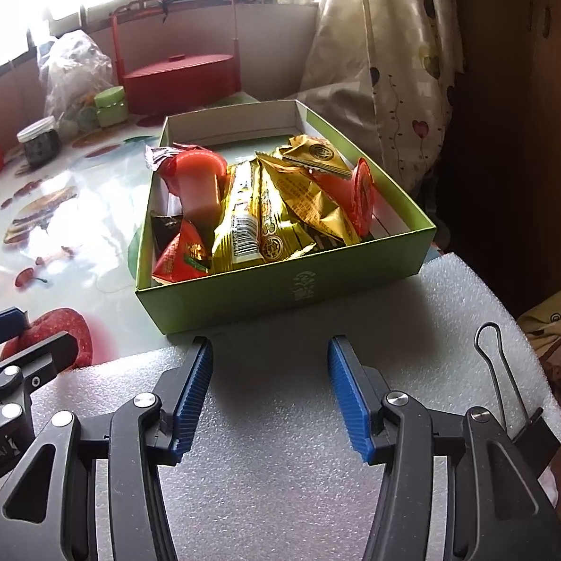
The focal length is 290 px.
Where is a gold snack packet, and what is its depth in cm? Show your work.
Pixel: (301, 193)
Edges: (292, 212), (320, 187)
Span in pixels = sqrt((320 - 292)**2 + (212 - 187)**2) = 38 px
True span ~ 2.0 cm
Distance = focal length * true span / span in pixels = 290 * 2.0 / 38 = 15.3 cm
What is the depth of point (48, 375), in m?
0.098
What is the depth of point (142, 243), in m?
0.134
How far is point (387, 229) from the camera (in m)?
0.175
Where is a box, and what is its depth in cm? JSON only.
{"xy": [235, 131], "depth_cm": 29.8}
